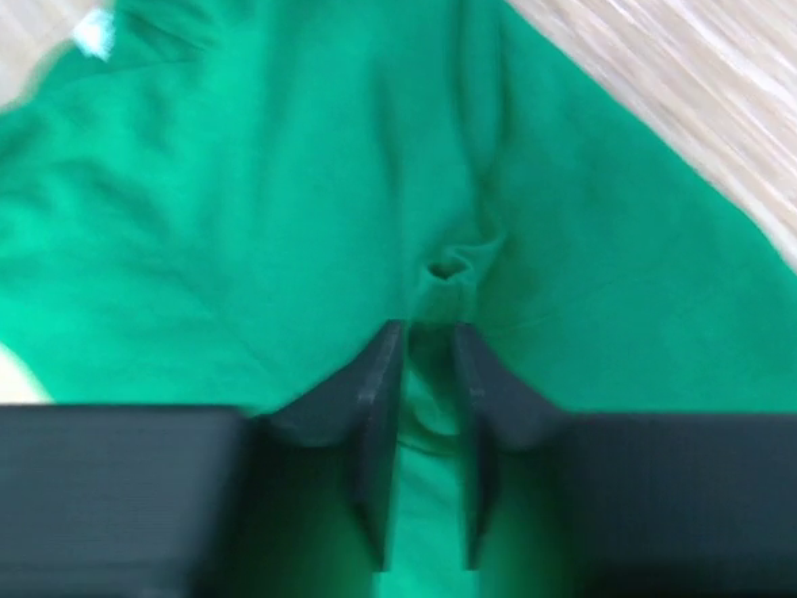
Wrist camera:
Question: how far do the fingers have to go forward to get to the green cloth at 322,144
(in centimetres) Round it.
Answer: 6

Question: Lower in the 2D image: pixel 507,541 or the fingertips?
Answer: pixel 507,541

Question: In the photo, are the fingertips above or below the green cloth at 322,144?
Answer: below

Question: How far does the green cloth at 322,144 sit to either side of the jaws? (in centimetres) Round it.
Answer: 4 left

